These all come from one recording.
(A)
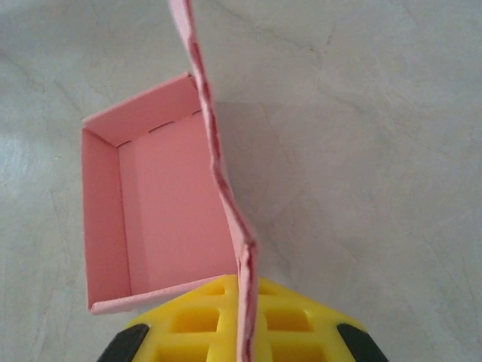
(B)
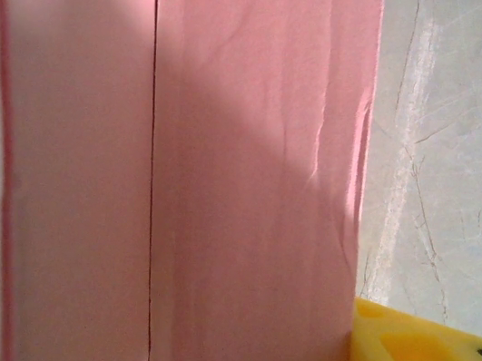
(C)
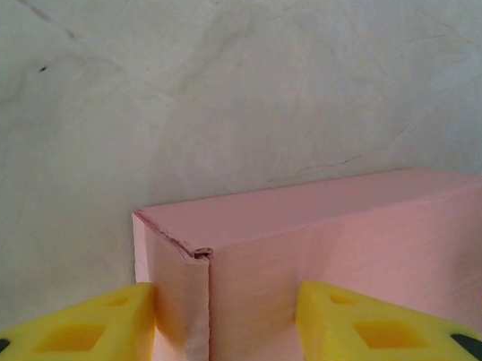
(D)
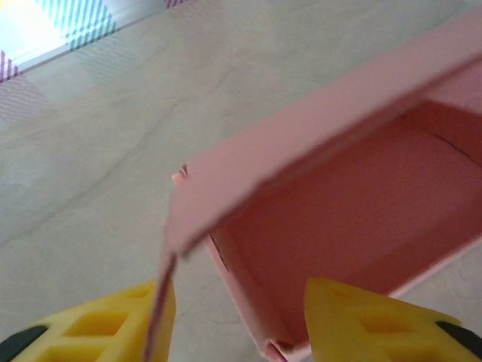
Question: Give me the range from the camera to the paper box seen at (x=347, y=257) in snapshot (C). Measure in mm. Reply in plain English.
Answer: Looking through the camera, the paper box seen at (x=347, y=257) in snapshot (C) is about 104 millimetres away.

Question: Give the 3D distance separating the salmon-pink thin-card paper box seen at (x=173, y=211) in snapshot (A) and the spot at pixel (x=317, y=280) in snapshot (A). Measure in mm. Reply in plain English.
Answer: Going straight from the salmon-pink thin-card paper box seen at (x=173, y=211) in snapshot (A) to the spot at pixel (x=317, y=280) in snapshot (A) covers 121 millimetres.

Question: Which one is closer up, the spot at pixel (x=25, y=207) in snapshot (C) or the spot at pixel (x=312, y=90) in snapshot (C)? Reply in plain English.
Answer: Of the two, the spot at pixel (x=25, y=207) in snapshot (C) and the spot at pixel (x=312, y=90) in snapshot (C), the one nearest the camera is the spot at pixel (x=25, y=207) in snapshot (C).

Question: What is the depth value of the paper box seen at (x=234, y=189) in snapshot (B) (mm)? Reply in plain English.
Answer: The estimated depth of the paper box seen at (x=234, y=189) in snapshot (B) from the camera is 62 millimetres.

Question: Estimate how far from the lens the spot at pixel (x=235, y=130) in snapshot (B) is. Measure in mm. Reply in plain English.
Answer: The spot at pixel (x=235, y=130) in snapshot (B) sits 61 millimetres from the camera.

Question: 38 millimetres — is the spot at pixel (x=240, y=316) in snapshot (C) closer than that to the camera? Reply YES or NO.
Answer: NO.

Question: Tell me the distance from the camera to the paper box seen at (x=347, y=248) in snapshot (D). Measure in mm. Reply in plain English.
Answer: From the lens, the paper box seen at (x=347, y=248) in snapshot (D) is about 150 millimetres away.

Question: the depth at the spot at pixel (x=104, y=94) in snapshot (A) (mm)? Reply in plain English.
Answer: The spot at pixel (x=104, y=94) in snapshot (A) has a depth from the camera of 301 millimetres.

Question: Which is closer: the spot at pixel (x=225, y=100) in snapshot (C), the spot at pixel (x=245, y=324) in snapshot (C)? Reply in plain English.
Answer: Measured from the camera, the closer of the spot at pixel (x=225, y=100) in snapshot (C) and the spot at pixel (x=245, y=324) in snapshot (C) is the spot at pixel (x=245, y=324) in snapshot (C).

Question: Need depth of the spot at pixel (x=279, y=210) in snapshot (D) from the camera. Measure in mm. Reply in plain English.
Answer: In camera coordinates, the spot at pixel (x=279, y=210) in snapshot (D) has a depth of 173 millimetres.

